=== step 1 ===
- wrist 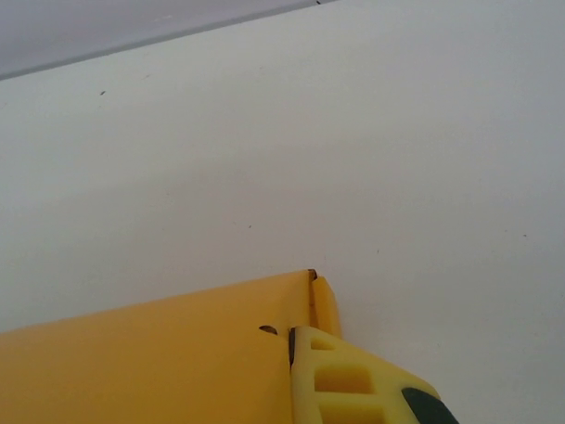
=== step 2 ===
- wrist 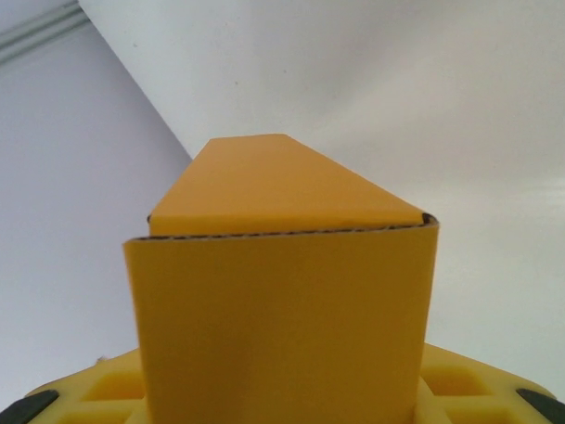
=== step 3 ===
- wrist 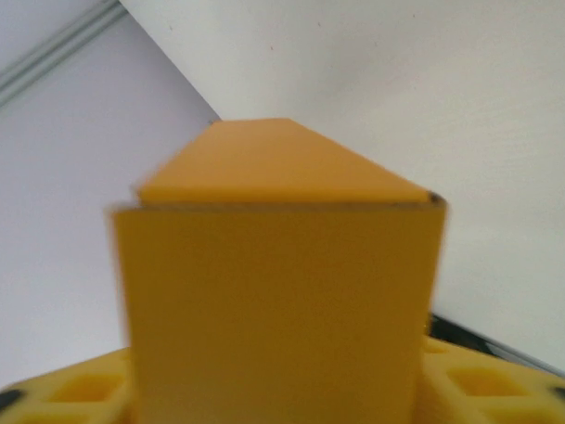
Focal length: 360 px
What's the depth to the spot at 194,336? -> Estimated at 52 mm.
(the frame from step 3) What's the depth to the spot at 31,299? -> I'd say 670 mm.
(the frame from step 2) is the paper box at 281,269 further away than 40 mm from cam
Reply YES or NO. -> YES.
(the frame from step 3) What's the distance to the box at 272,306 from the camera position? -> That's 51 mm.
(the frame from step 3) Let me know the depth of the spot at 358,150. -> Its depth is about 334 mm.
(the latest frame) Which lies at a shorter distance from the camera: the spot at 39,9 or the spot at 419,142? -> Looks like the spot at 419,142.
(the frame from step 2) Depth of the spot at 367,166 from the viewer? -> The depth is 253 mm.
